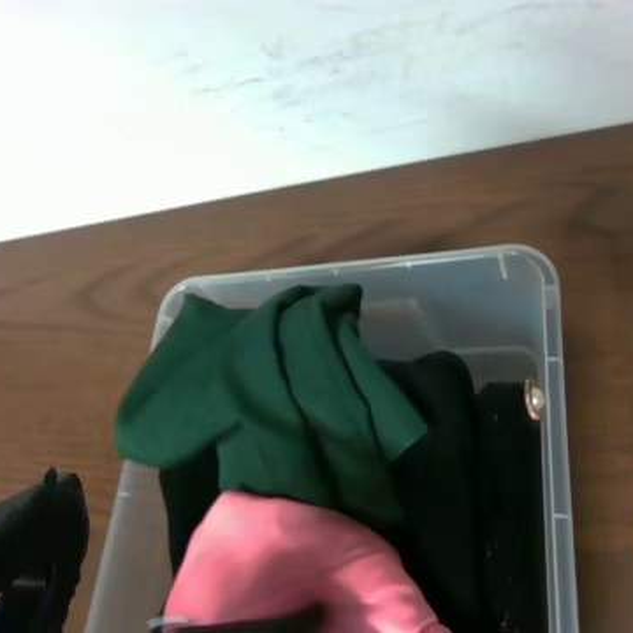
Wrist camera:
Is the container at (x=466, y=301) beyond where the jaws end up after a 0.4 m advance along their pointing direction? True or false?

False.

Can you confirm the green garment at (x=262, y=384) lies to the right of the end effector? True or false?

False.

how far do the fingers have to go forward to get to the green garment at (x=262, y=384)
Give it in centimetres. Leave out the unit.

20.4

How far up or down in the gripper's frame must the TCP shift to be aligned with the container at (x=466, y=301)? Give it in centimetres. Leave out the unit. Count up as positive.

-8.9

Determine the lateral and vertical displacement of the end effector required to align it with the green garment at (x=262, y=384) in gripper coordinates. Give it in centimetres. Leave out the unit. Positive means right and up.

-6.0, -9.9

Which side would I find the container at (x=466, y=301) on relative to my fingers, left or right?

right

